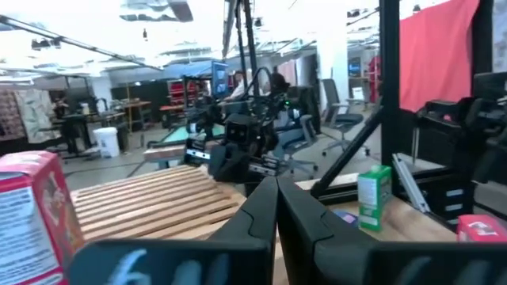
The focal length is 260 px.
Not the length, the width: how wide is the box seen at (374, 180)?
I'd put it at 0.06 m.
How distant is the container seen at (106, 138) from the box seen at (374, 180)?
Looks like 4.94 m.
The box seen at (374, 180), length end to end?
It comes to about 0.13 m.
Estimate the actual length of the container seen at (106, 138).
0.52 m or so.
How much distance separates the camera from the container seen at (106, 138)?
Estimated at 4.52 m.
